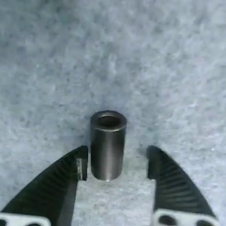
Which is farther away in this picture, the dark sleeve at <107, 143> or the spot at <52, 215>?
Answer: The farther one is the dark sleeve at <107, 143>.
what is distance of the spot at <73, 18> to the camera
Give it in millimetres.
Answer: Around 91 millimetres.
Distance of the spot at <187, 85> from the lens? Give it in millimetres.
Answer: Roughly 103 millimetres from the viewpoint.
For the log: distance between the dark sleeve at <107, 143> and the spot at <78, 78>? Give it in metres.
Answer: 0.04 metres
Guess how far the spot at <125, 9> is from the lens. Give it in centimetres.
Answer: Somewhere near 9 centimetres.
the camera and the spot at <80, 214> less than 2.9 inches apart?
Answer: no
